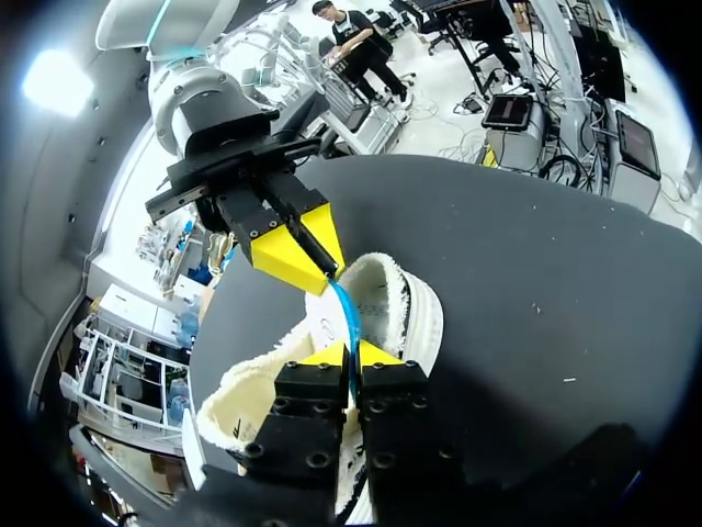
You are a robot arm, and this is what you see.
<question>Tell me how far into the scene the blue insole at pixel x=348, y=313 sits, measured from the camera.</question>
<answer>approx. 10.3 centimeters</answer>
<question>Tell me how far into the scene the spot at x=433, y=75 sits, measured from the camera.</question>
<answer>approx. 180.4 centimeters</answer>
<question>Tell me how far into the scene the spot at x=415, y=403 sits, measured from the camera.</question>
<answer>approx. 6.6 centimeters</answer>
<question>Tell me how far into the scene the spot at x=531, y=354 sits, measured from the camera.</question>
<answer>approx. 9.8 centimeters</answer>
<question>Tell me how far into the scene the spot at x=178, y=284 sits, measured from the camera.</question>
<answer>approx. 296.2 centimeters</answer>
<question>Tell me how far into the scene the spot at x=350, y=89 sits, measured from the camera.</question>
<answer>approx. 162.1 centimeters</answer>
